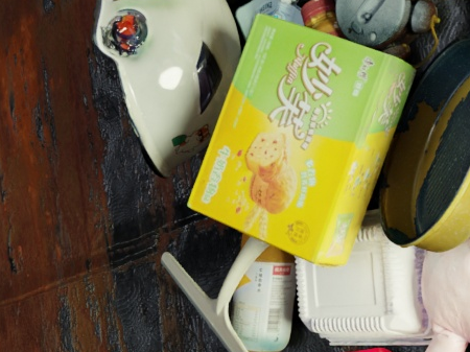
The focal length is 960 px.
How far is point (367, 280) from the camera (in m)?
0.939
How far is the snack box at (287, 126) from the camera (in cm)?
93.1
